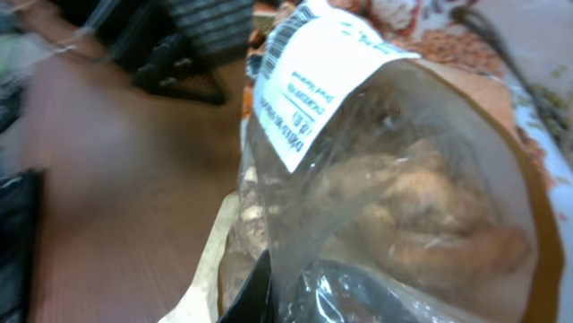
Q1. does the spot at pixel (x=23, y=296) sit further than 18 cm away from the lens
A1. Yes.

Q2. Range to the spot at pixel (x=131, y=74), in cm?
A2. 24.5

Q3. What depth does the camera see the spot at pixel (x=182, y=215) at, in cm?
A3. 42.5

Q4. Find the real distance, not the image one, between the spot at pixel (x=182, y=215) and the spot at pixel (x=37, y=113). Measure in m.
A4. 0.466

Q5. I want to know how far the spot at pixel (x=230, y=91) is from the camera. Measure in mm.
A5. 555

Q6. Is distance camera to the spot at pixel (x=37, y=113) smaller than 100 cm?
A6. Yes.

